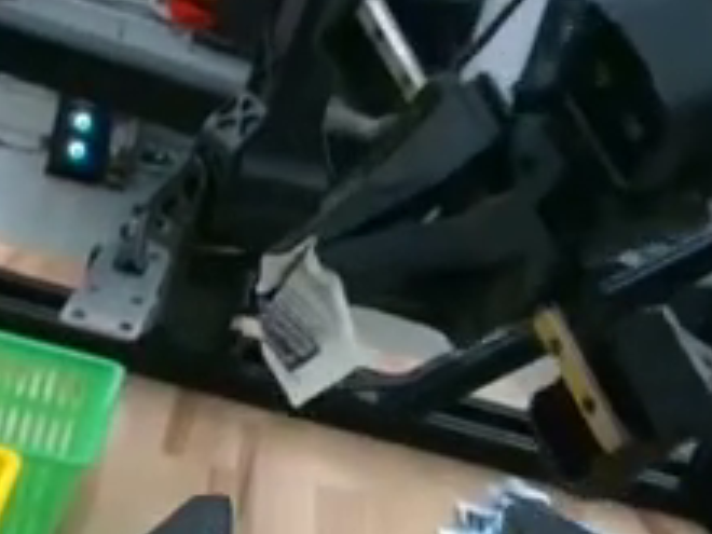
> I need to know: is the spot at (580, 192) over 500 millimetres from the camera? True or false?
False.
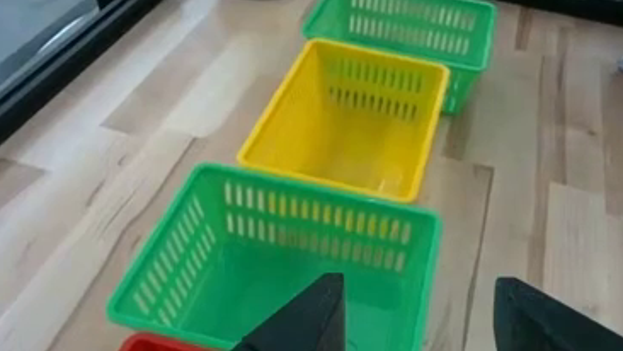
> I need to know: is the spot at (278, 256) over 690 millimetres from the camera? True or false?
False.
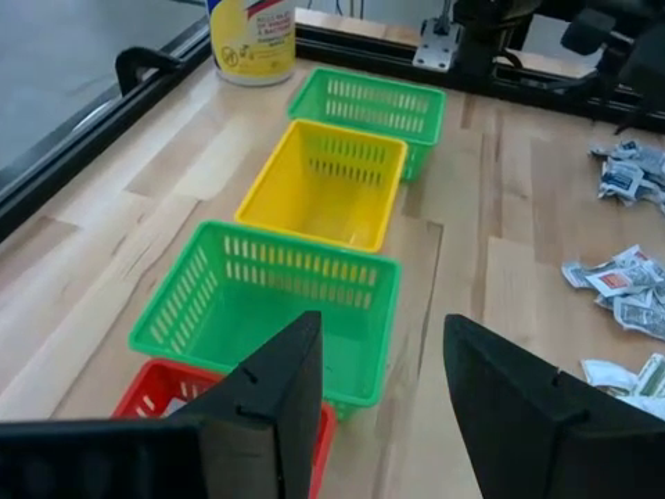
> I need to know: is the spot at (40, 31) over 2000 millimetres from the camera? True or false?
True.
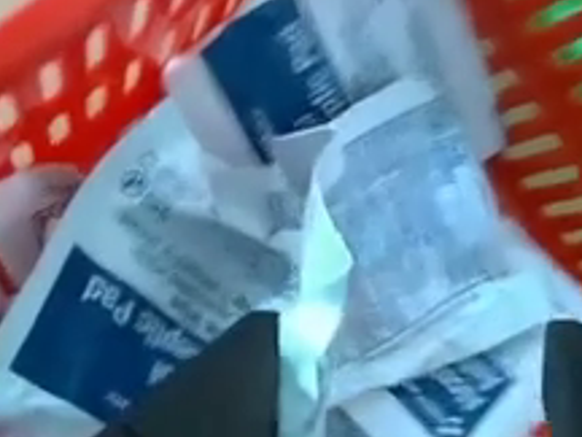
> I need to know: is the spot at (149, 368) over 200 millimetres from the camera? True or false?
False.
